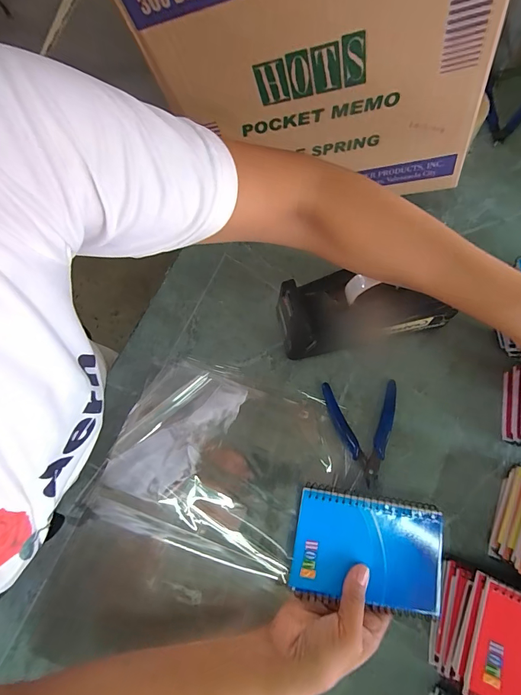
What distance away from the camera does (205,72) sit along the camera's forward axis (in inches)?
13.46

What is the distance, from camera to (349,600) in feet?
0.962

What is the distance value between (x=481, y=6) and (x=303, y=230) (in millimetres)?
228

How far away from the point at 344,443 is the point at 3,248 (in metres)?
0.365

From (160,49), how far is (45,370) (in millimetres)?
310

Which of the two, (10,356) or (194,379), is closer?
(10,356)

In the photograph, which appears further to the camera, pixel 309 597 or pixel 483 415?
pixel 483 415

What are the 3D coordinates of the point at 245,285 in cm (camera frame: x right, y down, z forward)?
(-2.1, -8.7, 50.2)

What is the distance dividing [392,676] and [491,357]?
360 mm

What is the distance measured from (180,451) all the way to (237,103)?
39.0cm

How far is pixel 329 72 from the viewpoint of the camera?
0.335m

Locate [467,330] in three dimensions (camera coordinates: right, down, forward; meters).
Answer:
(0.265, -0.022, 0.458)

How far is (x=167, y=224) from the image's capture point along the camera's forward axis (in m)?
0.225

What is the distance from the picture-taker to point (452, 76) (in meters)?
0.335

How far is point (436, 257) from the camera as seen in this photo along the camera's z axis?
0.260m

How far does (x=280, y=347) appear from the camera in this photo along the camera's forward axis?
0.461 m

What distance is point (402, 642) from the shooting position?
35.3 cm

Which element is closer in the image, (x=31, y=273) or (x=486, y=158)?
(x=31, y=273)

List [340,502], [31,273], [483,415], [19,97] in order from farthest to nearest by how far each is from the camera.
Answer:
[483,415] → [340,502] → [31,273] → [19,97]

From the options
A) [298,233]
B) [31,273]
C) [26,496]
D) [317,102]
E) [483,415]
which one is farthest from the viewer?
[483,415]

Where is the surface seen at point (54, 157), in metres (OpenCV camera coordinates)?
(-0.097, -0.090, 0.168)

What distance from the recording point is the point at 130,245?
0.803 ft

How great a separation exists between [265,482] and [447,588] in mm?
204
